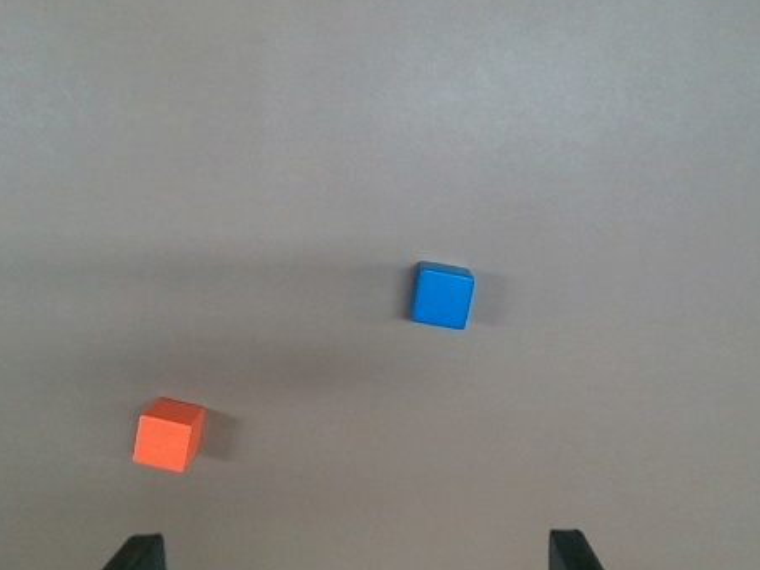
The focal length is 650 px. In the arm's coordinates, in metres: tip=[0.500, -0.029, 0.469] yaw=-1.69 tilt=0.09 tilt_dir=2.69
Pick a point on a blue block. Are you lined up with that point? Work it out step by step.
Blue block: pixel (443, 286)
Spot straight below the gripper: (399, 266)
Offset right in the image: about 0.040 m
Offset up in the image: about -0.011 m
Image right, in the arm's axes = (cos(yaw), sin(yaw)) = (cos(-1.69), sin(-1.69)) = (-0.119, -0.993)
Image up, in the arm's axes = (-sin(yaw), cos(yaw)) = (0.993, -0.119)
Move = offset right * image right + offset up * image up = 0.040 * (-0.119, -0.993) + (-0.011) * (0.993, -0.119) = (-0.016, -0.038) m
Target = tip + move = (0.500, -0.029) + (-0.016, -0.038) = (0.484, -0.067) m
Distance to move = sqrt((-0.016)^2 + (-0.038)^2) = 0.041 m
Lined up (within 0.02 m)? 0.041 >= 0.02, so no
